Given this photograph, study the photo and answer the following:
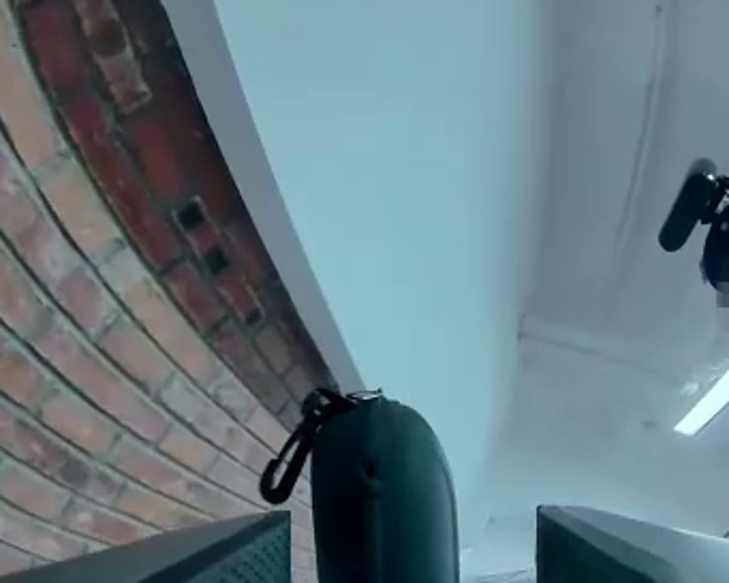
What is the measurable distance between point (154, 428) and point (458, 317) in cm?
81.7

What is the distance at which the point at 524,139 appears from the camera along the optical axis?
113.5 cm

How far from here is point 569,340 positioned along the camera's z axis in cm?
186.0

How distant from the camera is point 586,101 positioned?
1.337m

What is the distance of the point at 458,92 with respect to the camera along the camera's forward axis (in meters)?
0.654

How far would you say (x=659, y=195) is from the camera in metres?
1.335

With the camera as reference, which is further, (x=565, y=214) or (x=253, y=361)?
(x=565, y=214)

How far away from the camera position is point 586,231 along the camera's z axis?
1720 millimetres

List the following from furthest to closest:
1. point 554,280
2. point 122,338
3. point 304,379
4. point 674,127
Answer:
point 554,280 → point 674,127 → point 304,379 → point 122,338

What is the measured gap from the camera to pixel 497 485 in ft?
8.587

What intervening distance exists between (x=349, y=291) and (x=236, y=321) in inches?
7.54

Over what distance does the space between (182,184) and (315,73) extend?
0.216 m

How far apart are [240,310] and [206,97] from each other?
310 millimetres

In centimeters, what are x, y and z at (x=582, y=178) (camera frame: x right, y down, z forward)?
(118.8, -69.1, 157.4)

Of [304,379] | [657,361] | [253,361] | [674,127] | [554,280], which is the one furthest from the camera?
[554,280]

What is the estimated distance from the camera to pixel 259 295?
0.551 metres

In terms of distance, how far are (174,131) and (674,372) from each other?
2.548m

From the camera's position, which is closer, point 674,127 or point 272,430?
point 272,430

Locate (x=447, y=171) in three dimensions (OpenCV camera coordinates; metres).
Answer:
(0.176, -0.268, 0.695)

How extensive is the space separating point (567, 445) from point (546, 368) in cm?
107.8

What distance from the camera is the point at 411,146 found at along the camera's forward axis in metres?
0.561

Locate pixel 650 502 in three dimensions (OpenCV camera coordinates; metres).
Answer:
(2.754, 1.968, 1.948)

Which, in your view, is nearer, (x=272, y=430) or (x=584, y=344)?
(x=272, y=430)
